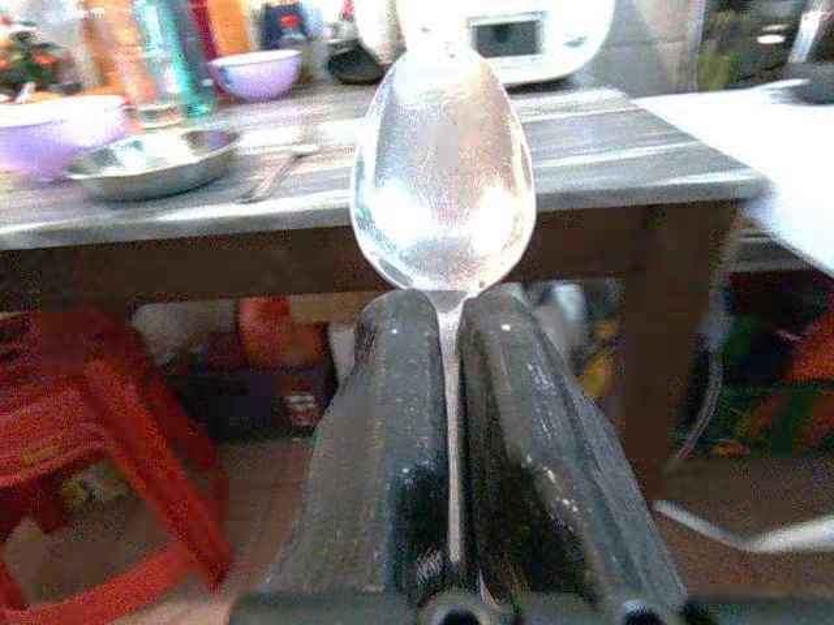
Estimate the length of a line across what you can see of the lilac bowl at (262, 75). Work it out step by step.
Physical span ≈ 12.6 cm
Opposite edges: (218, 82), (298, 70)
Span in the image = √((298 − 218)² + (82 − 70)²) = 81 px
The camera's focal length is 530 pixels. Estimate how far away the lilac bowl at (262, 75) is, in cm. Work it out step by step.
Depth = focal length × physical span ÷ span in the image = 530 × 12.6 ÷ 81 = 82.4 cm
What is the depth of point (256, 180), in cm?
48.6
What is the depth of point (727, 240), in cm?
43.2
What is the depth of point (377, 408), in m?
0.06
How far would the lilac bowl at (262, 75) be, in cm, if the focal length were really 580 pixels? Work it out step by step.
Depth = focal length × physical span ÷ span in the image = 580 × 12.6 ÷ 81 = 90.2 cm
